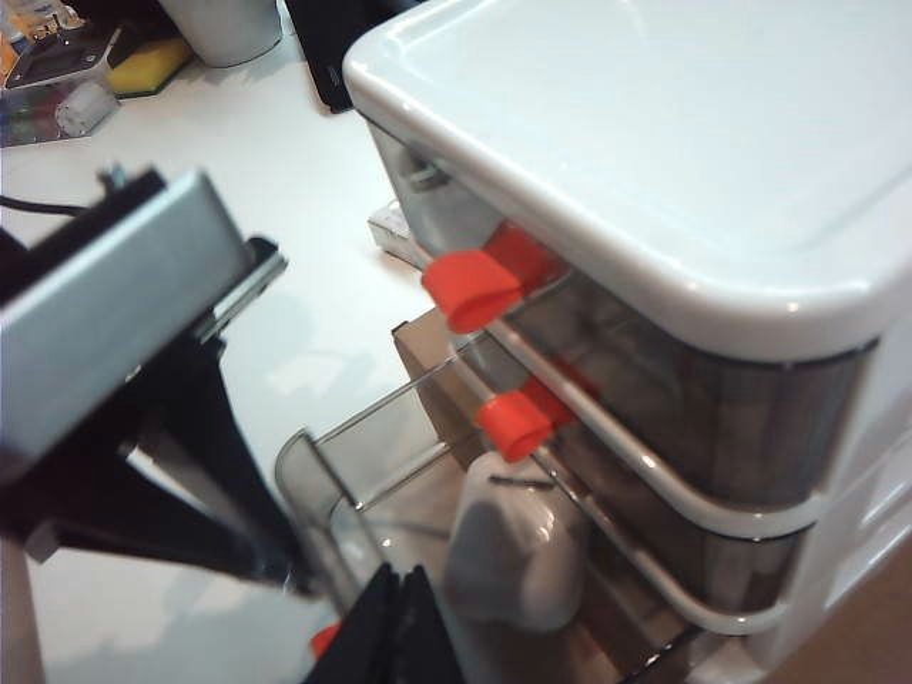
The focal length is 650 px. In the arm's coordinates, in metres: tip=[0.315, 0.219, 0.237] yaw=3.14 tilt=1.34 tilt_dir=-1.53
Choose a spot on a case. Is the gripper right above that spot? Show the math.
Case: at (517, 556)
Spot straight below the gripper: below the image
Error right in the image ≈ 0.006 m
Error up in the image ≈ 0.054 m
Image right, in the arm's axes = (cos(yaw), sin(yaw)) = (cos(3.14), sin(3.14)) = (-1.000, 0.002)
Image up, in the arm's axes = (-sin(yaw), cos(yaw)) = (-0.002, -1.000)
Move = error right × image right + error up × image up = 0.006 × (-1.000, 0.002) + 0.054 × (-0.002, -1.000) = (-0.006, -0.054) m
New position = tip + move = (0.315, 0.219) + (-0.006, -0.054) = (0.309, 0.165) m
Distance to move = √((-0.006)² + (-0.054)²) = 0.054 m
Lined up (within 0.02 m)? 0.054 ≥ 0.02, so no
